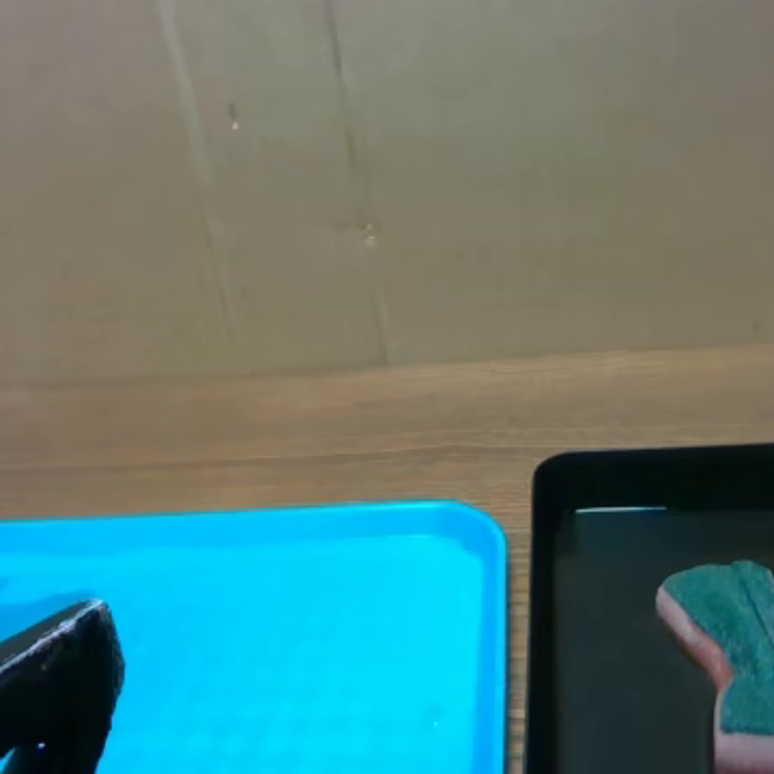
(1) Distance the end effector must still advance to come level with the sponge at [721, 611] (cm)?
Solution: In the pointing direction, the distance still to close between the jaws and the sponge at [721, 611] is 15.7cm.
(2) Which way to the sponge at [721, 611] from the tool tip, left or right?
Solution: In the photo, the sponge at [721, 611] is found to the right of the gripper.
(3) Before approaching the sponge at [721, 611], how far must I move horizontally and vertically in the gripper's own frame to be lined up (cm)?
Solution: In the gripper's own frame, pointing the fingers straight at the sponge at [721, 611] calls for a shift of 11.4cm right and 13.9cm down.
